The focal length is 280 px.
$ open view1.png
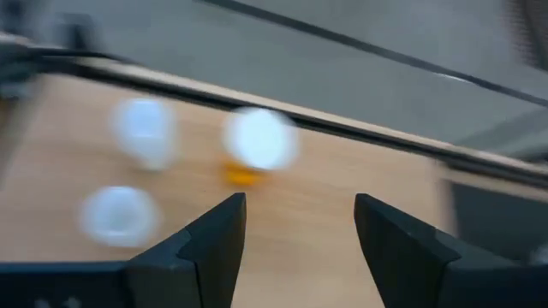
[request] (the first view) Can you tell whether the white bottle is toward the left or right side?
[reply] left
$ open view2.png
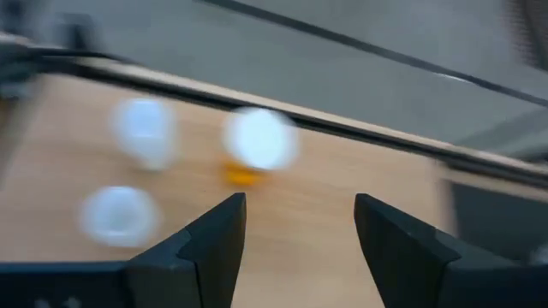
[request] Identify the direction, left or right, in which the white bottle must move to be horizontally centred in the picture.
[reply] right
